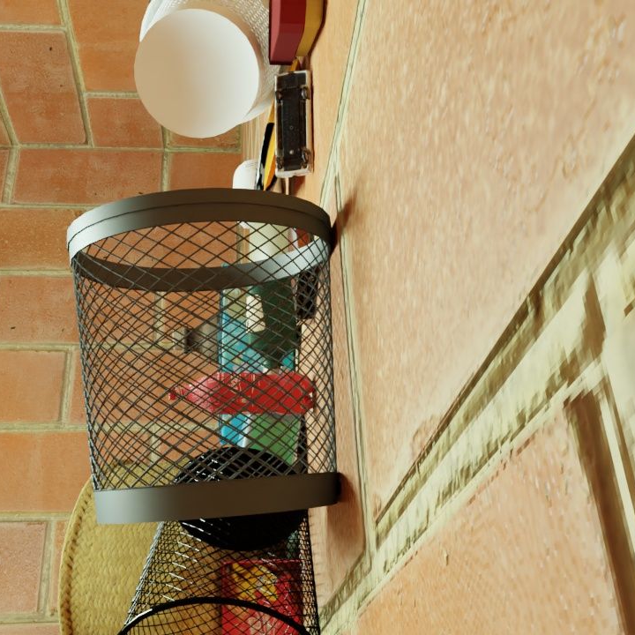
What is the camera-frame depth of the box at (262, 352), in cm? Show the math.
Edge pixels: (245, 289), (245, 438)
Physical size across the view ≈ 18.6 cm
Apparent size = 438 − 289 = 149 px
Focal length ≈ 810 px
Depth = focal length × physical size ÷ apparent size = 810 × 18.6 ÷ 149 = 101.1 cm
